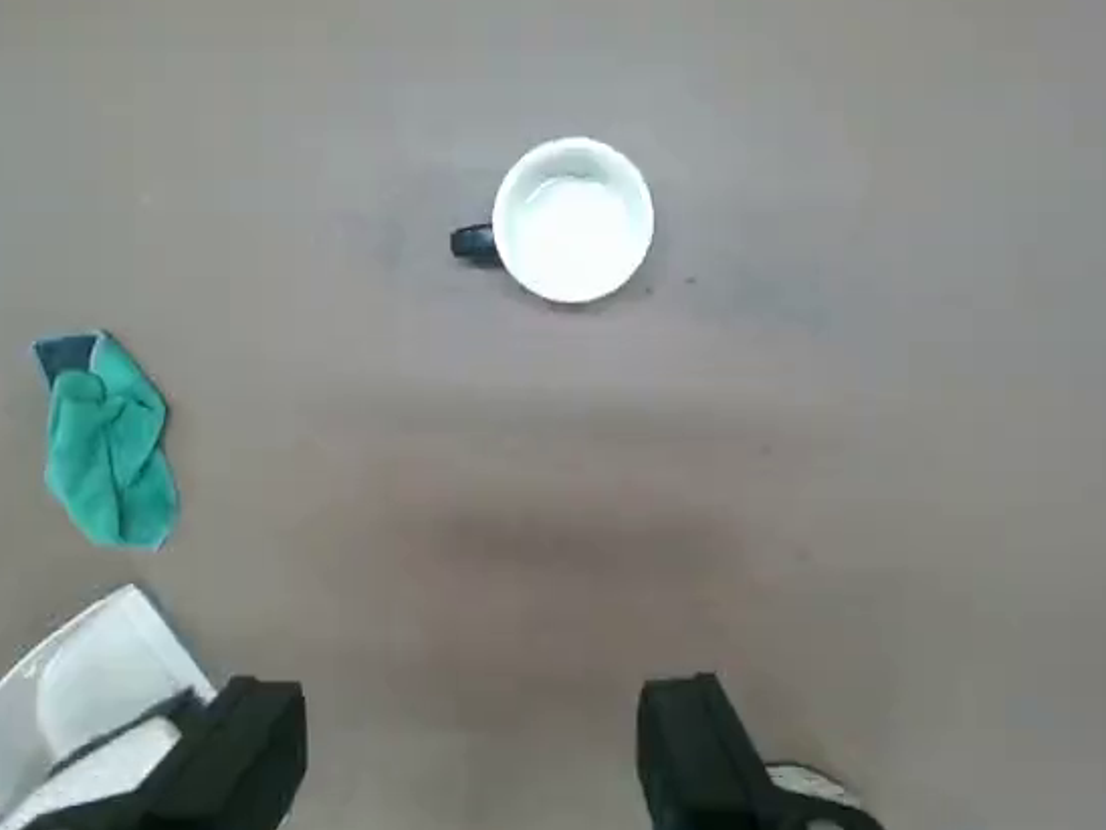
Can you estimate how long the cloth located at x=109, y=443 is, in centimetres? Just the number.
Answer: 15.7
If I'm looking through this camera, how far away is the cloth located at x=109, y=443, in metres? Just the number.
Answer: 0.562
